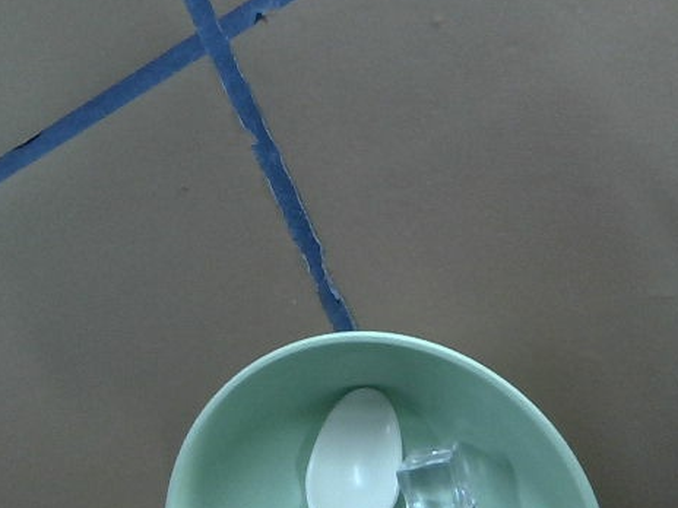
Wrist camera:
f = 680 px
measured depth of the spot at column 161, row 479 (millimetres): 283
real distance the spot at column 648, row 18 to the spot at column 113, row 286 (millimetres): 230
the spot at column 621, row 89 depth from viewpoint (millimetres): 235
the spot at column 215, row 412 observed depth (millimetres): 226
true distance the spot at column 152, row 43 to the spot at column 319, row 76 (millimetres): 74
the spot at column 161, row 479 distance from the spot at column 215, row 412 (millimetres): 78
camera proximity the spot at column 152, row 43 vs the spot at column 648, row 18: spot at column 648, row 18
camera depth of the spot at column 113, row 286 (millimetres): 288
